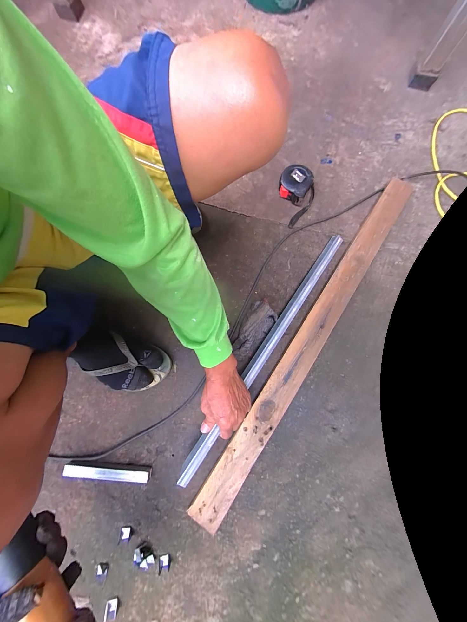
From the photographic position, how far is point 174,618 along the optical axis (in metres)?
0.38

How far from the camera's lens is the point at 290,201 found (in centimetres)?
54.9

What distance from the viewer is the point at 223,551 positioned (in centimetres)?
40.5

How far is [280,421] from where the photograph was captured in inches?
17.66

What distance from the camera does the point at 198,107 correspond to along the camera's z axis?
0.18 meters

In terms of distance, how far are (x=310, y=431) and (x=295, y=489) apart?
0.365 ft

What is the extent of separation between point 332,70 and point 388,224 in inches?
20.58

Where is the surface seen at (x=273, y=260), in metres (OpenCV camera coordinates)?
(0.097, -0.123, 0.518)

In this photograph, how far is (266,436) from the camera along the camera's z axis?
43.0cm

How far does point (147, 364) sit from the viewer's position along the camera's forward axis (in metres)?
0.44

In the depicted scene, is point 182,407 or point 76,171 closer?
point 76,171

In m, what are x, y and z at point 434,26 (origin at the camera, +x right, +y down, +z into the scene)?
(0.601, -0.851, 0.639)

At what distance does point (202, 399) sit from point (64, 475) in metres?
0.32

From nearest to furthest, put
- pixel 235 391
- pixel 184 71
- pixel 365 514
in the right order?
pixel 184 71 < pixel 235 391 < pixel 365 514

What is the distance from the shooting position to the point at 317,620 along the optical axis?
384 millimetres

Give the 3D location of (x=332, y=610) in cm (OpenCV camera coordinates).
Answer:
(17.8, 54.1, 38.6)

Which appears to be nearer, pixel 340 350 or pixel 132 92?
pixel 132 92

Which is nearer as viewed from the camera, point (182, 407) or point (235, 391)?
point (235, 391)

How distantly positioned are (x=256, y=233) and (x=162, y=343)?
348mm

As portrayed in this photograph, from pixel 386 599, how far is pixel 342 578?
7.9cm

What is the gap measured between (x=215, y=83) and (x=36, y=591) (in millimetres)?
555

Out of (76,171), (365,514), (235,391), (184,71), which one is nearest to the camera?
(76,171)

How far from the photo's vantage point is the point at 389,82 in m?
0.62
